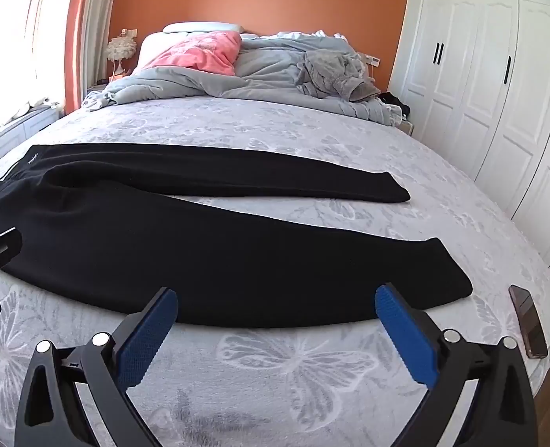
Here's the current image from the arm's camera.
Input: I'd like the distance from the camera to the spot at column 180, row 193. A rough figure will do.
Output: Around 34 centimetres.
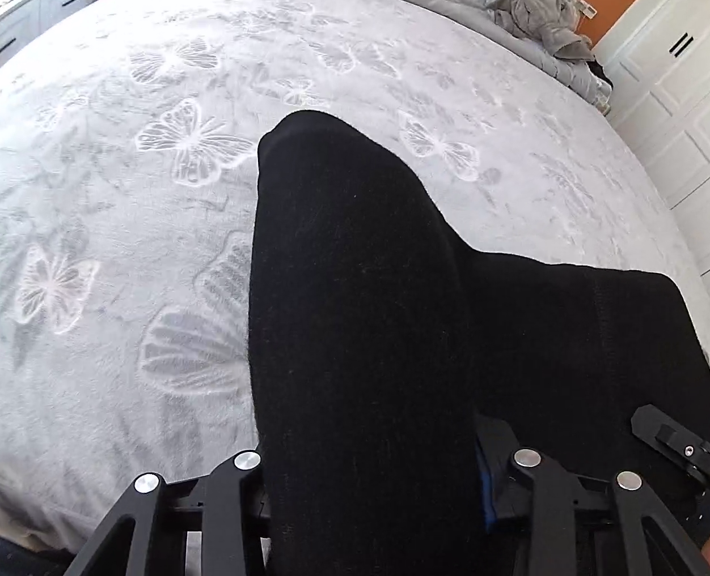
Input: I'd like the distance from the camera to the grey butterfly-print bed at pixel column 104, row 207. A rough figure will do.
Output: Around 20 centimetres.
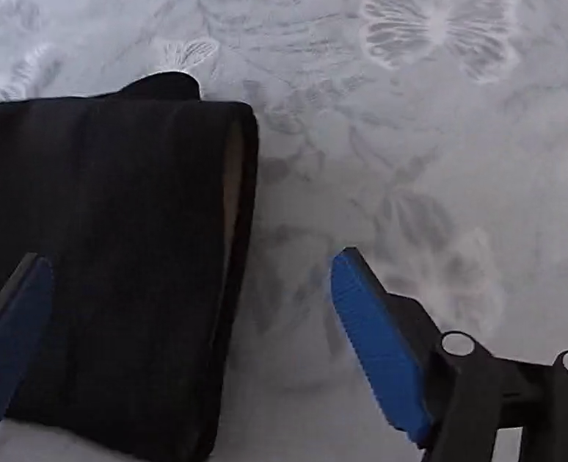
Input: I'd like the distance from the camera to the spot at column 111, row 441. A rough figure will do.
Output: Around 20 centimetres.
